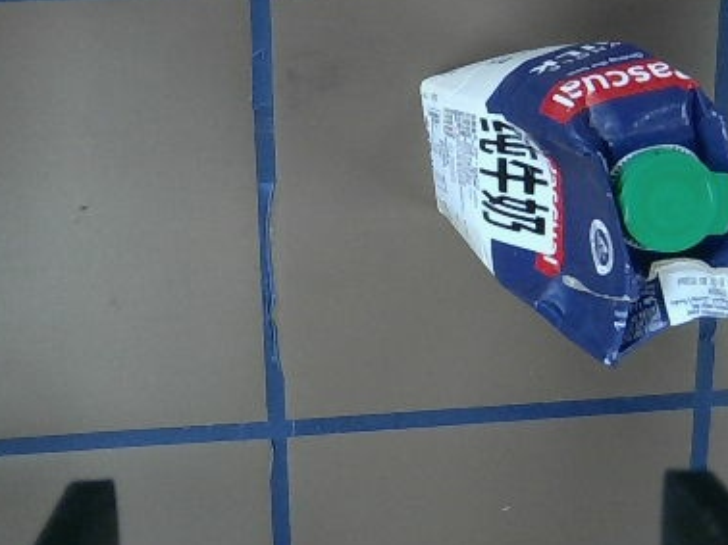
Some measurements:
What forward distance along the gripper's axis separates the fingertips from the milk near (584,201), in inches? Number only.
5.3
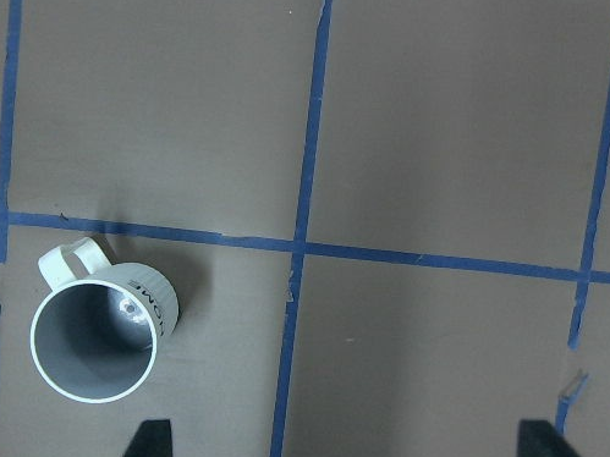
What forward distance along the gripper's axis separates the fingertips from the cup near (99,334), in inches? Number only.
10.4
